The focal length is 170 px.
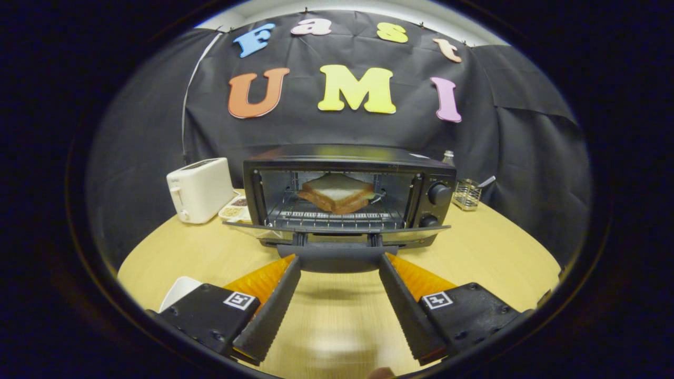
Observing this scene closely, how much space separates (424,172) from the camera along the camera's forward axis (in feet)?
0.694

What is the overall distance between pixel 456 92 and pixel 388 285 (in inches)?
41.75

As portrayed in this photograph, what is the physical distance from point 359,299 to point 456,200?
47.1cm

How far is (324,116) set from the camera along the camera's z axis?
0.646m

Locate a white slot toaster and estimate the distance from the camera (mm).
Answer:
(198, 189), 306 mm

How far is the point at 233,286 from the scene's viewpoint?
0.079 metres

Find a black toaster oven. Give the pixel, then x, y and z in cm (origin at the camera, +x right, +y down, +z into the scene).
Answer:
[347,158], at (0.7, -5.7, 21.9)

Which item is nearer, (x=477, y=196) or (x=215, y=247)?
(x=215, y=247)

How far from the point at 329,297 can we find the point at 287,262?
112 millimetres

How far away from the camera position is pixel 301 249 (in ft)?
0.458

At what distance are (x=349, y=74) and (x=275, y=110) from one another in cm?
39.0

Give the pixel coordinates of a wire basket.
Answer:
(466, 193)

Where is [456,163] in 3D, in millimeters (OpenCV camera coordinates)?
(594, -195, 734)

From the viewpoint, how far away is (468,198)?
45.5cm

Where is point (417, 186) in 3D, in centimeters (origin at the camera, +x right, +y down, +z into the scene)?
(10.5, -1.6, 22.3)

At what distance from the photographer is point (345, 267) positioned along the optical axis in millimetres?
139

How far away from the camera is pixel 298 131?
0.655 meters

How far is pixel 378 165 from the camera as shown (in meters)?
0.209

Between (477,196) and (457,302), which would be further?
(477,196)
